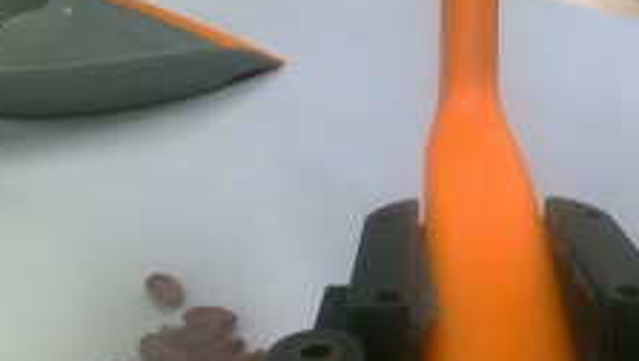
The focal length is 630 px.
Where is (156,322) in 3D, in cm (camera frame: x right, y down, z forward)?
(-4.7, 4.2, 19.3)

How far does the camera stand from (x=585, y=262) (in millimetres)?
80

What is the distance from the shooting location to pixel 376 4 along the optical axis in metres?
0.40

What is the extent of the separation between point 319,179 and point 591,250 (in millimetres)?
170

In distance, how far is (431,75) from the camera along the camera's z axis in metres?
0.32

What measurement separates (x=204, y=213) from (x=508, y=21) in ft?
0.77

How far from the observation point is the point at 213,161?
0.867 ft

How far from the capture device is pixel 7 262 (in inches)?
8.78

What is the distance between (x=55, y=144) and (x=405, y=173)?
0.15 meters

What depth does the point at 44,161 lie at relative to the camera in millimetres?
274

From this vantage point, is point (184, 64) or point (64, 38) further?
point (64, 38)

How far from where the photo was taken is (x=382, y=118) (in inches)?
11.20

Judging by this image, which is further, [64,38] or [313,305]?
[64,38]

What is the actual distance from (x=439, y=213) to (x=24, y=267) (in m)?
0.17

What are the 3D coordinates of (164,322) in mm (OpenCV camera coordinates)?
(-45, 42, 192)

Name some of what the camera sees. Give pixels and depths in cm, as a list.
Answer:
- hand brush [479, 144]: 10.6 cm
- grey dustpan [4, 32]: 38.4 cm

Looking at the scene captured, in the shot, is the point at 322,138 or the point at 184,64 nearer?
the point at 322,138

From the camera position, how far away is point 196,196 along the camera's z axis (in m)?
0.24
